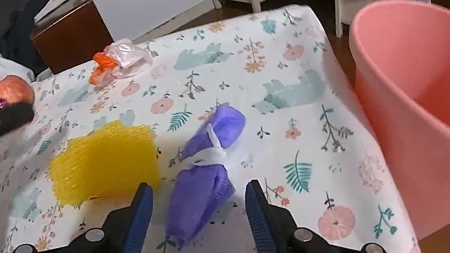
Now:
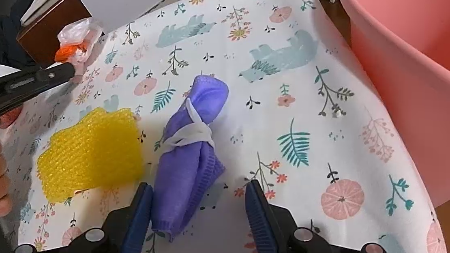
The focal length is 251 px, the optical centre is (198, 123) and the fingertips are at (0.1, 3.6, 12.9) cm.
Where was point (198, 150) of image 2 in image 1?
[215, 172]
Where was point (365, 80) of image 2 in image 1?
[364, 122]
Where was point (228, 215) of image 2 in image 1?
[236, 231]
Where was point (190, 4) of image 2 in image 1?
[209, 32]
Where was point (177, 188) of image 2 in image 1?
[192, 204]
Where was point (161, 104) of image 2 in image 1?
[177, 125]
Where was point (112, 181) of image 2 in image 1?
[126, 190]
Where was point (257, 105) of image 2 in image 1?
[267, 135]
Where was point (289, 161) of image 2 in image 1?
[293, 187]
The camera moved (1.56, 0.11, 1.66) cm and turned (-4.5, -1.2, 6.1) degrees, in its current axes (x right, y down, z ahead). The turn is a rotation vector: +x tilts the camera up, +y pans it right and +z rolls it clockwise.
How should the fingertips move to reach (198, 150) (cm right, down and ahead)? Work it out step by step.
Match in image 1: (215, 172)
Lens distortion: small
With the camera's turn undone = (215, 172) rotated by (4.5, 1.2, -6.1) degrees = (224, 150)
Parallax in x = 224 - 198 = 26 px
Pixels from centre = 224 - 198 = 26 px
Depth = (focal length * move right - pixels from centre * move ahead) / parallax = (251 * 1.56 - 26 * 1.66) / 26 = (391.56 - 43.16) / 26 = 348.4 / 26 = 13.4 cm
Right of the camera = (x - centre x) * depth / focal length = (198 - 198) * 13.4 / 251 = 0.0 cm
Down from the camera = (y - centre y) * depth / focal length = (150 - 123) * 13.4 / 251 = 1.4 cm
From the fingertips = (right, down, depth) - fingertips = (0.0, 1.4, 13.4) - (0.1, 3.6, 12.9) = (-0.1, -2.2, 0.5) cm
Between the fingers? no
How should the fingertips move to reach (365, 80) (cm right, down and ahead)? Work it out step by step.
Match in image 1: (364, 122)
Lens distortion: too large to triangulate
Depth ≈ 12.7 cm
Right of the camera ≈ 10.2 cm
Down from the camera ≈ -2.6 cm
From the fingertips = (right, down, depth) - fingertips = (10.2, -2.6, 12.7) - (0.1, 3.6, 12.9) = (10.1, -6.2, -0.2) cm
Between the fingers? no
